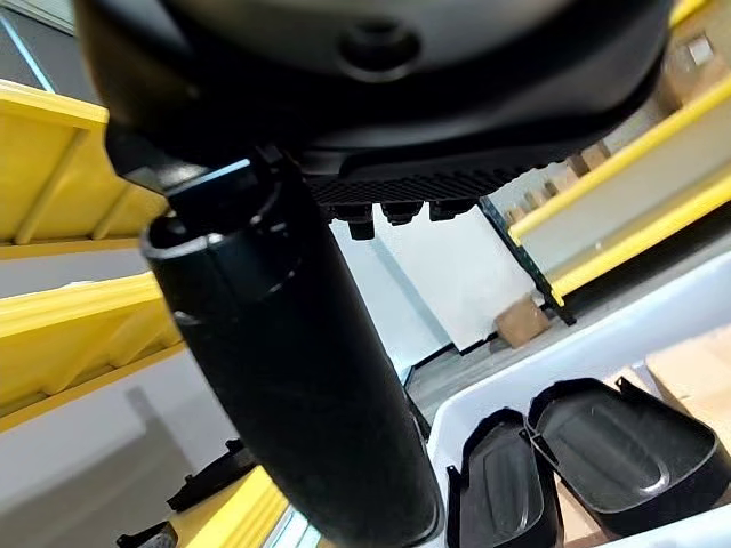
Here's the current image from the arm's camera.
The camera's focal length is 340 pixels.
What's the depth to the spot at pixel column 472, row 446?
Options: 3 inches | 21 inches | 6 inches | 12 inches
21 inches
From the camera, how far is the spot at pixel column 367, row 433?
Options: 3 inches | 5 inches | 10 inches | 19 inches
3 inches
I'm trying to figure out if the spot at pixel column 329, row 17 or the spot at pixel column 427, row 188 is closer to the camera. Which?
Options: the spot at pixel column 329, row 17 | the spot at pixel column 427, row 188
the spot at pixel column 329, row 17
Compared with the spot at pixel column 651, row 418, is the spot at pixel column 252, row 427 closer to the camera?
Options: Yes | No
Yes
